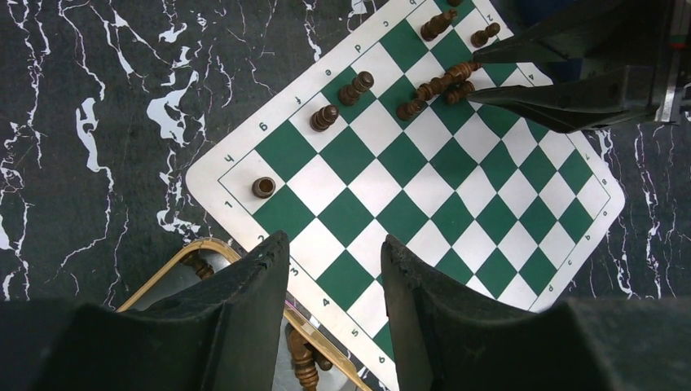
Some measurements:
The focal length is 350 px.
How far to the left or right of where the gripper is pointing is the small pawn at x=481, y=37 in cm? Positive means left.
Answer: -13.8
Determine the axial distance between the fingertips and the toppled pawn at x=324, y=117. (in cm)
Answer: 13.3
